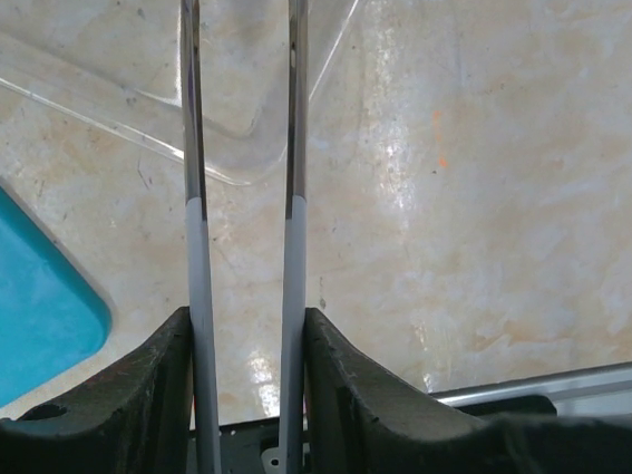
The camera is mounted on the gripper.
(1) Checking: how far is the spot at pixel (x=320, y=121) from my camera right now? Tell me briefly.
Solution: The camera is separated from the spot at pixel (x=320, y=121) by 24.6 cm.
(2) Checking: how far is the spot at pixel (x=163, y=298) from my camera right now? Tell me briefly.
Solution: The camera is separated from the spot at pixel (x=163, y=298) by 28.1 cm.
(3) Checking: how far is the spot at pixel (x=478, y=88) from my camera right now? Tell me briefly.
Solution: The camera is separated from the spot at pixel (x=478, y=88) by 24.8 cm.
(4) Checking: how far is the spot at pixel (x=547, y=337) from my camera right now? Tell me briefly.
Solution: The camera is separated from the spot at pixel (x=547, y=337) by 31.8 cm.
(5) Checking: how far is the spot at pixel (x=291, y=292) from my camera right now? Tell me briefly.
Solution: The camera is separated from the spot at pixel (x=291, y=292) by 14.8 cm.
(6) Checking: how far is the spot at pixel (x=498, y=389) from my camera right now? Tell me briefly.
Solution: The camera is separated from the spot at pixel (x=498, y=389) by 33.2 cm.
